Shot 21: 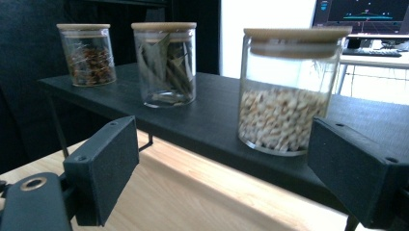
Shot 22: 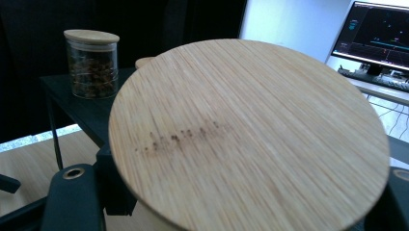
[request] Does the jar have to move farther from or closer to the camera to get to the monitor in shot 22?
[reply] Farther
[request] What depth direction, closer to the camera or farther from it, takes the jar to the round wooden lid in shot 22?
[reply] Closer
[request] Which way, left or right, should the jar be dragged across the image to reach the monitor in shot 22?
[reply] Right
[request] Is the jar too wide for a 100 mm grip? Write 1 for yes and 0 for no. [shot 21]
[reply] 0
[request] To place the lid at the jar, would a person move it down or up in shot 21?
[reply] Down
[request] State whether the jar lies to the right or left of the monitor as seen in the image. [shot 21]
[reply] Left
